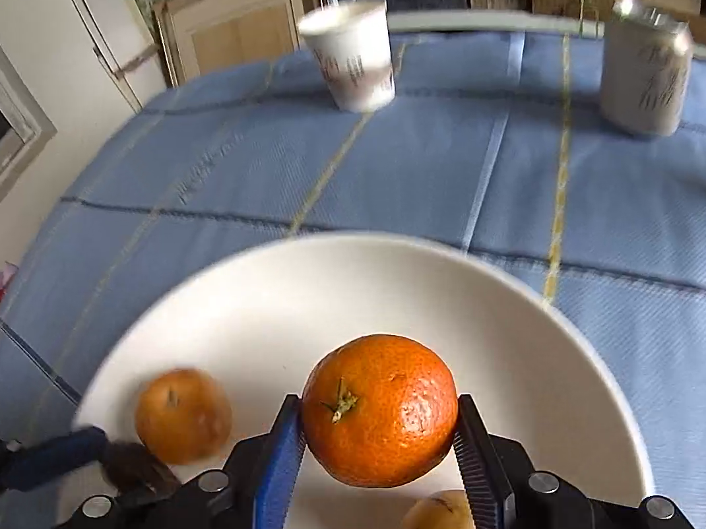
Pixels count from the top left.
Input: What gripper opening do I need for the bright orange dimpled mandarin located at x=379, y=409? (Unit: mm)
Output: 43 mm wide.
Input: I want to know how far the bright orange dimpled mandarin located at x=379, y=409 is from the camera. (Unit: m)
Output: The depth is 0.100 m.
